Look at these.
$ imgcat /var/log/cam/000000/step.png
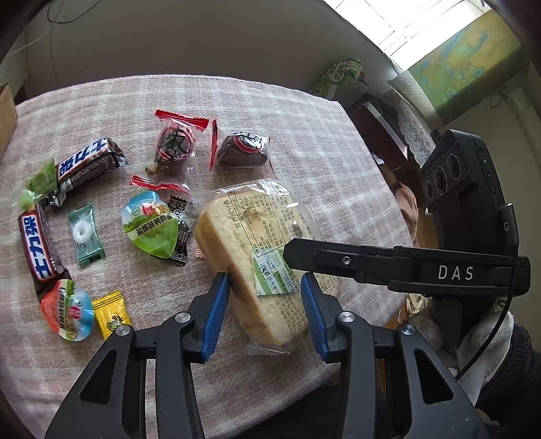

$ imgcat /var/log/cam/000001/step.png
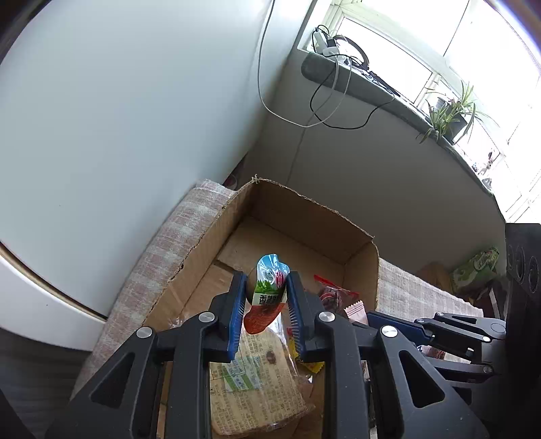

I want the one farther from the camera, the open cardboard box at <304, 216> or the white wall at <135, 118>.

The open cardboard box.

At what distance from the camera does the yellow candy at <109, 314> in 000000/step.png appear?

0.104 m.

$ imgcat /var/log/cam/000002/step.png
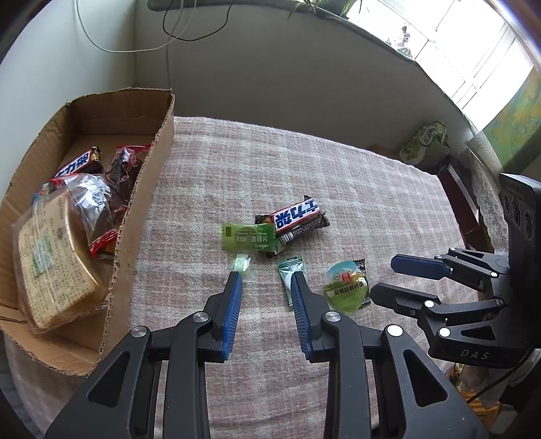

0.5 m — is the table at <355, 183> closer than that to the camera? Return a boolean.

True

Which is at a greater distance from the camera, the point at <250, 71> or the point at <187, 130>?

The point at <250, 71>.

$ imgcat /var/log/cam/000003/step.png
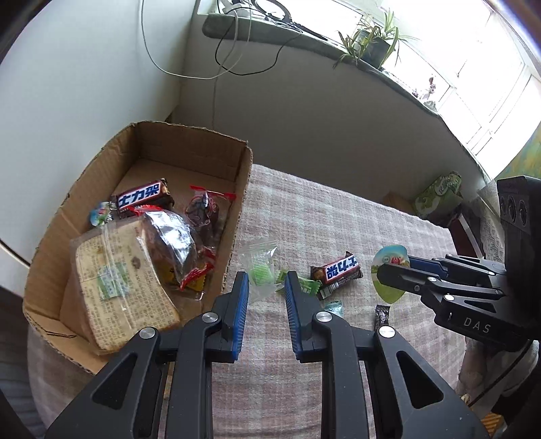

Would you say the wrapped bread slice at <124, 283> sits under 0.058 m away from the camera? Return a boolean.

False

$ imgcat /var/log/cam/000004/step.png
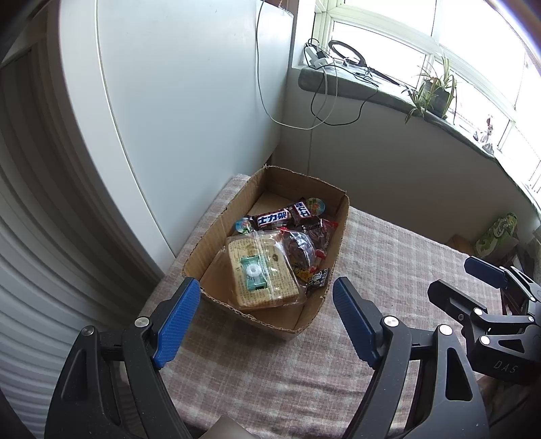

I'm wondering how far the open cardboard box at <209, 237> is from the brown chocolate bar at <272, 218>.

0.114 m.

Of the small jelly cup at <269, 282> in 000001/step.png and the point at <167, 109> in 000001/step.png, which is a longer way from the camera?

The point at <167, 109> in 000001/step.png.

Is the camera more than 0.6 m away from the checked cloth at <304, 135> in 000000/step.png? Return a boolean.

False

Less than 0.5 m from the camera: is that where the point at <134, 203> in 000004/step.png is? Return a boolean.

True

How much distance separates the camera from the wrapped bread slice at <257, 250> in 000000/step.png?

0.125 m.

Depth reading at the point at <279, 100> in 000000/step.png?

0.289 m.

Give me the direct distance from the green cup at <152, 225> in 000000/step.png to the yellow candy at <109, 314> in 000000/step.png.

0.073 m.

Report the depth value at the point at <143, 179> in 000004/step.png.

0.213 m.

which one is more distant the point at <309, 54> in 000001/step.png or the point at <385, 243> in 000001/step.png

The point at <385, 243> in 000001/step.png.

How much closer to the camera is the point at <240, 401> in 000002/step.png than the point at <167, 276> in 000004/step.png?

0.175 m.

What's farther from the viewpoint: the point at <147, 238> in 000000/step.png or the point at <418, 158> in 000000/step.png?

The point at <418, 158> in 000000/step.png.

